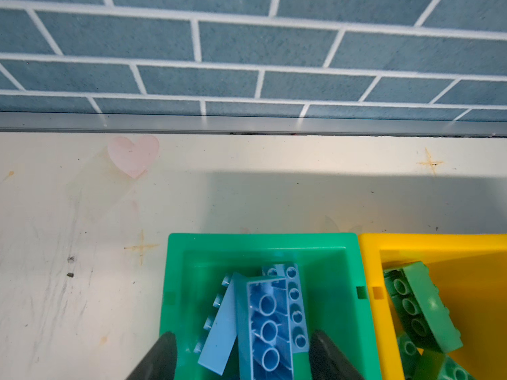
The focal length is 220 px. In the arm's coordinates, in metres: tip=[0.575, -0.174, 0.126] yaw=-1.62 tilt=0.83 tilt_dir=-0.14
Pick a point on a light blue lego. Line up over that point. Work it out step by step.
Light blue lego: at (297, 341)
Where the gripper would land: (229, 324)
Gap right in the image ≈ 0.053 m
Gap up in the image ≈ -0.011 m
Image right, in the arm's axes = (cos(yaw), sin(yaw)) = (cos(-1.62), sin(-1.62)) = (-0.049, -0.999)
Image up, in the arm's axes = (-sin(yaw), cos(yaw)) = (0.999, -0.049)
Move = gap right · image right + gap up · image up = 0.053 · (-0.049, -0.999) + (-0.011) · (0.999, -0.049) = (-0.014, -0.052) m
Target = tip + move = (0.575, -0.174) + (-0.014, -0.052) = (0.561, -0.226) m
Distance to move = √((-0.014)² + (-0.052)²) = 0.054 m
Already lined up (within 0.02 m)? 0.054 ≥ 0.02, so no
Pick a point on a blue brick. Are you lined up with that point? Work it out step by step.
Blue brick: at (230, 42)
Where the gripper would land: (229, 324)
Gap right in the image ≈ -0.005 m
Gap up in the image ≈ 0.216 m
Image right, in the arm's axes = (cos(yaw), sin(yaw)) = (cos(-1.62), sin(-1.62)) = (-0.049, -0.999)
Image up, in the arm's axes = (-sin(yaw), cos(yaw)) = (0.999, -0.049)
Move = gap right · image right + gap up · image up = -0.005 · (-0.049, -0.999) + 0.216 · (0.999, -0.049) = (0.216, -0.006) m
Target = tip + move = (0.575, -0.174) + (0.216, -0.006) = (0.791, -0.180) m
Distance to move = √(0.216² + (-0.006)²) = 0.216 m
Lined up (within 0.02 m)? 0.216 ≥ 0.02, so no
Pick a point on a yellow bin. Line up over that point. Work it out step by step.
Yellow bin: at (485, 275)
Where the gripper would land: (229, 324)
Gap right in the image ≈ 0.191 m
Gap up in the image ≈ 0.031 m
Image right, in the arm's axes = (cos(yaw), sin(yaw)) = (cos(-1.62), sin(-1.62)) = (-0.049, -0.999)
Image up, in the arm's axes = (-sin(yaw), cos(yaw)) = (0.999, -0.049)
Move = gap right · image right + gap up · image up = 0.191 · (-0.049, -0.999) + 0.031 · (0.999, -0.049) = (0.022, -0.192) m
Target = tip + move = (0.575, -0.174) + (0.022, -0.192) = (0.597, -0.366) m
Distance to move = √(0.022² + (-0.192)²) = 0.193 m
Already lined up (within 0.02 m)? 0.193 ≥ 0.02, so no
